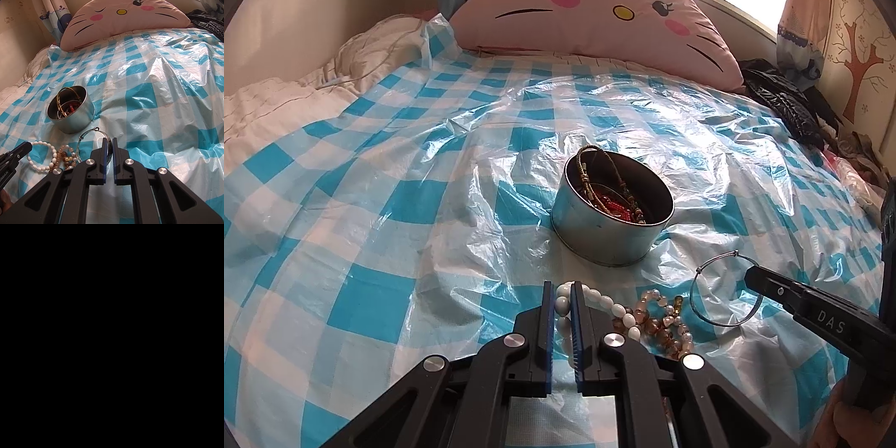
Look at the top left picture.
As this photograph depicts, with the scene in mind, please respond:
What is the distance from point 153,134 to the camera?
0.15 m

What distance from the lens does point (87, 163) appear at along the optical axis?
7.4 cm

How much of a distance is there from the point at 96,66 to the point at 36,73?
486 mm

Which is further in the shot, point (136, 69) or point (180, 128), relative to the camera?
point (136, 69)

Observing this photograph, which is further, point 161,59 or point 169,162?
point 161,59

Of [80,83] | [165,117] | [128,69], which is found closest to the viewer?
[165,117]

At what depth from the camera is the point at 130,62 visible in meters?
0.30

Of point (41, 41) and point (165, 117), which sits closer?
point (165, 117)

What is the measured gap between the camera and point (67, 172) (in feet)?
0.23

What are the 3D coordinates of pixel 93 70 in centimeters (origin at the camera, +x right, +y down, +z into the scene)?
(-6.7, -15.0, 35.4)

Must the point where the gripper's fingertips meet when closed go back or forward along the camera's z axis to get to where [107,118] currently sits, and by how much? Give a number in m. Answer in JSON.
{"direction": "forward", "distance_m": 0.065}

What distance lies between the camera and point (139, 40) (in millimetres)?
464

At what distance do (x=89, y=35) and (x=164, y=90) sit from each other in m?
0.79

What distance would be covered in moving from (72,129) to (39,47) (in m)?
1.21

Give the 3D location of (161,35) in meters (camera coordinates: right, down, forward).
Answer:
(0.289, -0.447, 0.449)

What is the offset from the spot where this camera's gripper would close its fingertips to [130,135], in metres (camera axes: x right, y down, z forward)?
(0.030, -0.005, 0.028)

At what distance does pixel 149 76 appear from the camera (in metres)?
0.20

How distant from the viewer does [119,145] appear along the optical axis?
0.15 meters

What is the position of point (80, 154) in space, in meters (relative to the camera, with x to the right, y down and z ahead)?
(-0.050, 0.068, 0.154)

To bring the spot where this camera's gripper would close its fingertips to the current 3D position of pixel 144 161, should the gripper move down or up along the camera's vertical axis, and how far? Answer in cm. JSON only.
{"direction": "down", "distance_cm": 2.1}

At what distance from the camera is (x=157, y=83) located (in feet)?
0.62

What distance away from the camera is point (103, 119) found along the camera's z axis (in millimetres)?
198

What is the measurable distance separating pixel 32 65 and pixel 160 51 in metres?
0.87

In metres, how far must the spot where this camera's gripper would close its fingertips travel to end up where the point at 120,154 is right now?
0.04

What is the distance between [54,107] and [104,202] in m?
0.21

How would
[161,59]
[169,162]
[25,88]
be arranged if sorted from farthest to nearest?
1. [25,88]
2. [161,59]
3. [169,162]
